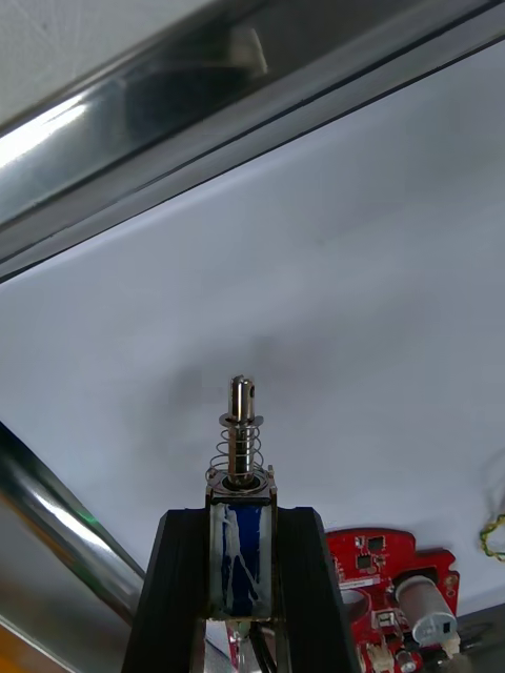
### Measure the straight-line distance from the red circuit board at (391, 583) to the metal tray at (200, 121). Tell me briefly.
Best guess: 17.0cm.

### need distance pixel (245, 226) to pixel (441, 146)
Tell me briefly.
About 4.7cm apart.

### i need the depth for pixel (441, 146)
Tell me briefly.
Roughly 9.2cm.

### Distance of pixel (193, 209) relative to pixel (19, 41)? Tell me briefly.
Somewhere around 4.5cm.

